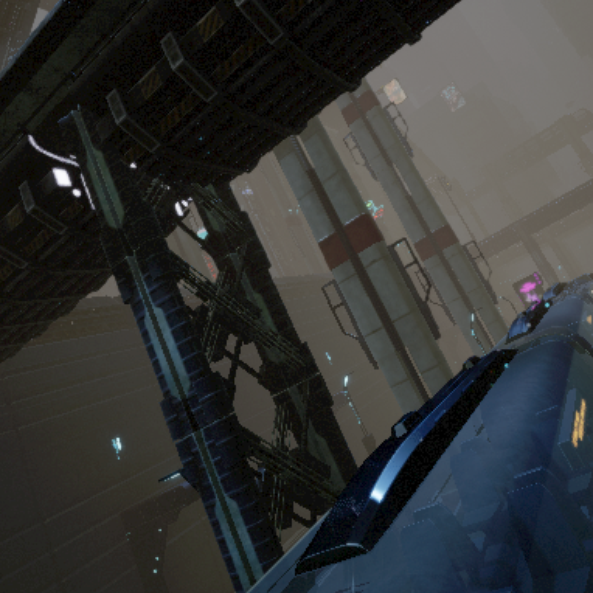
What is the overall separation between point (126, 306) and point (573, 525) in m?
22.9

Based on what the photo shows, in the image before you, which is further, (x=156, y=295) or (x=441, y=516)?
(x=156, y=295)

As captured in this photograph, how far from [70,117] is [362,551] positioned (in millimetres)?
8684

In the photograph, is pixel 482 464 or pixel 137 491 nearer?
pixel 482 464

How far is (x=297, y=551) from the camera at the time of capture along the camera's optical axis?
2332 cm

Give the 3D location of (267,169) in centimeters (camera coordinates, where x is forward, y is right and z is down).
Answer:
(5186, -292, -1366)

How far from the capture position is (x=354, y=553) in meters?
3.22

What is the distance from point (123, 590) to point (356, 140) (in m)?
23.0

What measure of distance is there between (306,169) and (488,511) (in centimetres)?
1333

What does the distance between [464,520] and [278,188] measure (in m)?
47.7

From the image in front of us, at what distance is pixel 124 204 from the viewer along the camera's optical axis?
27.4 feet

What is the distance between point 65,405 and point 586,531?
19.3 m

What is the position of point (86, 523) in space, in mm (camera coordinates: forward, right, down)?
(19230, -7201, 7710)

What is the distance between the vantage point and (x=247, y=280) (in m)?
10.4

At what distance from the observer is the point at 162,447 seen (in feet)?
75.6

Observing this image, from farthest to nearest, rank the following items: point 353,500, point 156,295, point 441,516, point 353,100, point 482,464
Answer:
point 353,100, point 156,295, point 482,464, point 441,516, point 353,500

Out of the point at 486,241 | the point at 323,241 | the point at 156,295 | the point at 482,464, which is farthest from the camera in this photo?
the point at 486,241

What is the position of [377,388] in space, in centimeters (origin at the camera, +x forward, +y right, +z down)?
(3928, 646, 686)

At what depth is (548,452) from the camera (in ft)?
20.6

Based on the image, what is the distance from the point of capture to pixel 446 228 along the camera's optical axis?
25338 mm

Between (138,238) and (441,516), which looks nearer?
(441,516)

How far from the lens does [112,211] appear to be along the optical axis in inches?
336

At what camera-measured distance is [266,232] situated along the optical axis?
5697 centimetres
